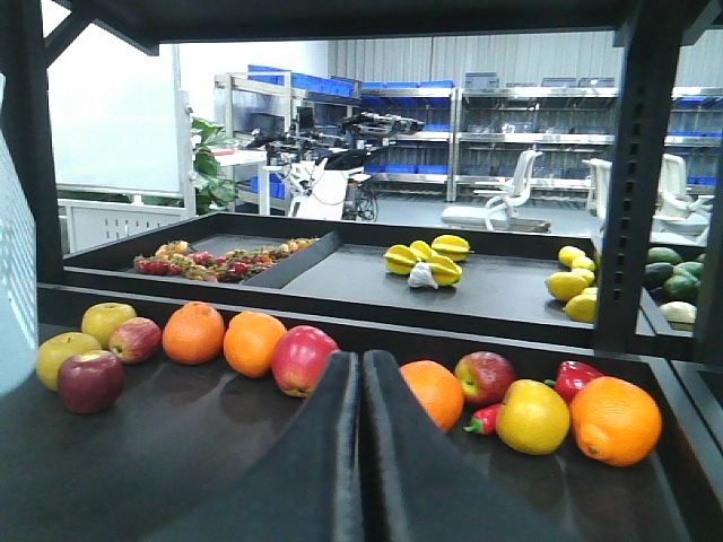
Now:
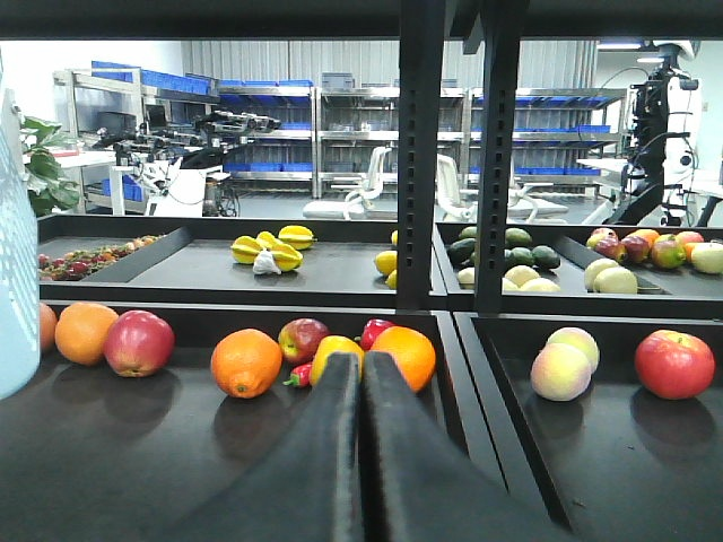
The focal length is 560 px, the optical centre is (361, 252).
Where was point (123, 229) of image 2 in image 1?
[277, 230]
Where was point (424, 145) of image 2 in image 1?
[650, 153]
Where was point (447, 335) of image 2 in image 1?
[673, 393]
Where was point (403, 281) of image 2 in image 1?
[606, 317]
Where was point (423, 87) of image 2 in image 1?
[656, 83]
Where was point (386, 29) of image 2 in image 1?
[583, 19]
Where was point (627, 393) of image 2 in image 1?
out of view
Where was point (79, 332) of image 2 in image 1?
[248, 343]
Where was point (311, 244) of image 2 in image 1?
[466, 256]
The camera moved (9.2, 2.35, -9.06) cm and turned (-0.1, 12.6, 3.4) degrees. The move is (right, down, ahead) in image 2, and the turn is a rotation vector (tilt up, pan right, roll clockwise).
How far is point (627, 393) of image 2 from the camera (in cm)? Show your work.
In image 1: out of view, so can't triangulate
Estimated depth ≈ 77.1 cm
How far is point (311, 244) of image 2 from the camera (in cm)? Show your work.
In image 1: (466, 256)
Lens distortion: small
Without the rotation = (466, 256) rotated by (0.1, -12.6, -3.4) degrees = (342, 252)
Parallax in x = 342 − 311 = 31 px
Pixels from centre = 342 − 361 = -19 px
Depth = (focal length × move right − pixels from centre × move ahead) / parallax = (560 × 9.2 − (-19) × (-9.06)) / 31 = (5152 − 172.14) / 31 = 4979.86 / 31 = 160.6 cm
